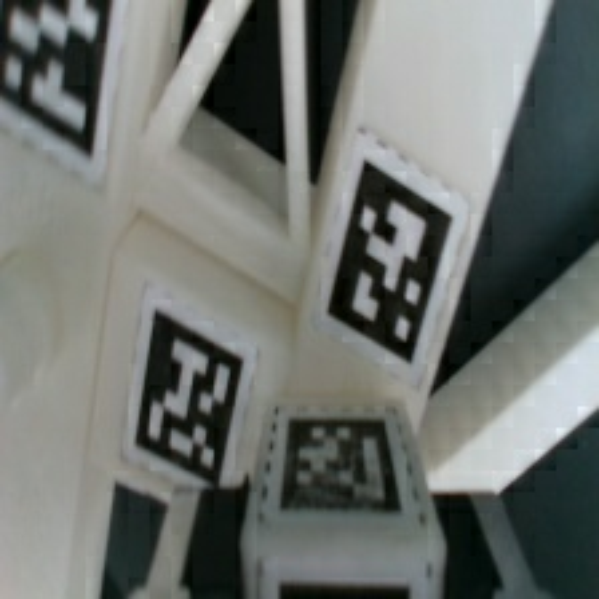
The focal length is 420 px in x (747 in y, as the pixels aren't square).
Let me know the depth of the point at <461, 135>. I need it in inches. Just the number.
3.2
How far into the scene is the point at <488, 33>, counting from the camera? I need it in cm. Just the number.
7.7
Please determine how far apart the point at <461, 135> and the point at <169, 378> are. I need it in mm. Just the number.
66
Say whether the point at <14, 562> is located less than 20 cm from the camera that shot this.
Yep
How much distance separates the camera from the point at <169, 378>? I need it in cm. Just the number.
9.2
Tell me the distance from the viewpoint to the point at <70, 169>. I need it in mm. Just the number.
82
